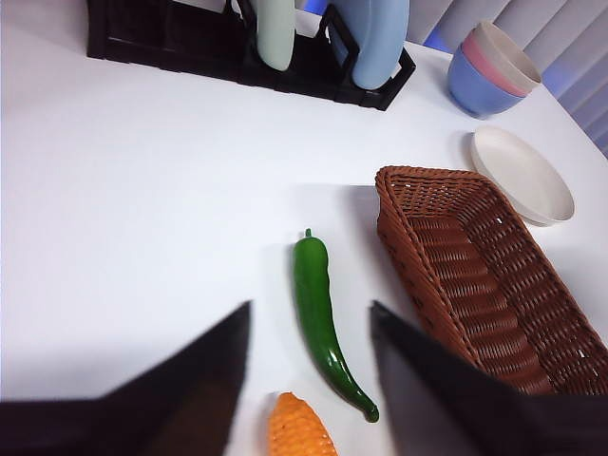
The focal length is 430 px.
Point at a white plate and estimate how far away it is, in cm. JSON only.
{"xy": [522, 177], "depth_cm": 71.8}
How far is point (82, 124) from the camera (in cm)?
38.3
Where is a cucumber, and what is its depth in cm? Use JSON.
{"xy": [323, 323], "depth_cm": 34.9}
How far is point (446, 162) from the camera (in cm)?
63.7
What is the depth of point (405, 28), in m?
0.50
